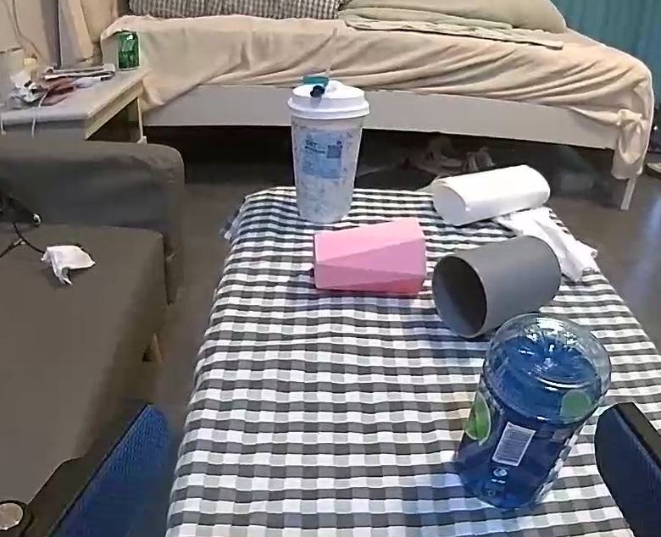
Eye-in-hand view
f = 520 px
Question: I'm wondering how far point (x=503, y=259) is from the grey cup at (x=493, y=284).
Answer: approx. 3.1 cm

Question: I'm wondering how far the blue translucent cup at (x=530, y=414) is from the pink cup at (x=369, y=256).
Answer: approx. 23.2 cm

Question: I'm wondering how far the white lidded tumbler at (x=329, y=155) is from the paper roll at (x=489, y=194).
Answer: approx. 19.5 cm

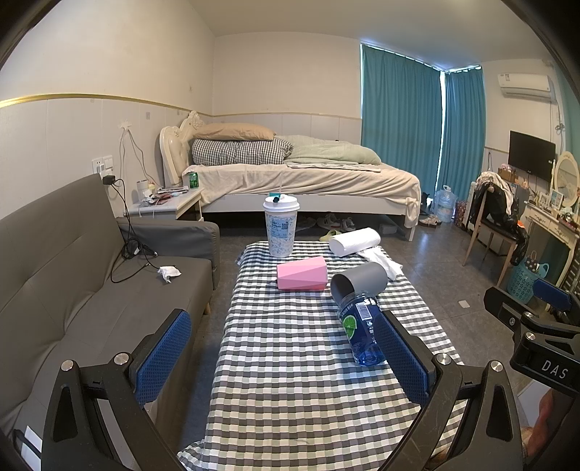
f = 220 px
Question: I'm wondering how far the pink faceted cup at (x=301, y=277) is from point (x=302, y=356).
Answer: approx. 15.9 cm

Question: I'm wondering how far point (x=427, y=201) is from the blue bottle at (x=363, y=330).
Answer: approx. 373.3 cm

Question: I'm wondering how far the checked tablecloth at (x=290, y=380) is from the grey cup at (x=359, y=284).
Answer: approx. 19.9 cm

